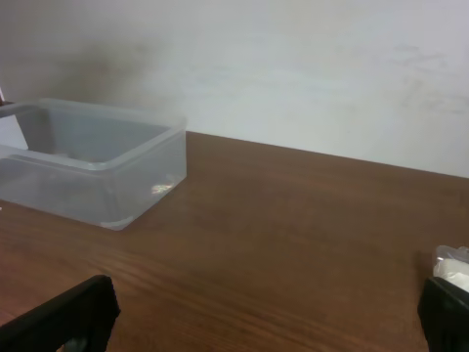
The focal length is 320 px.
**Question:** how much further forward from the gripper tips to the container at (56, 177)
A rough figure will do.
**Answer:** The container at (56, 177): 28 cm.

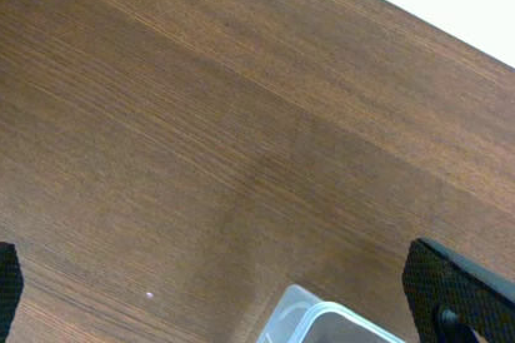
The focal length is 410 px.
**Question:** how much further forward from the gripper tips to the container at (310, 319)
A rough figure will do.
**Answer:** The container at (310, 319): 13 cm.

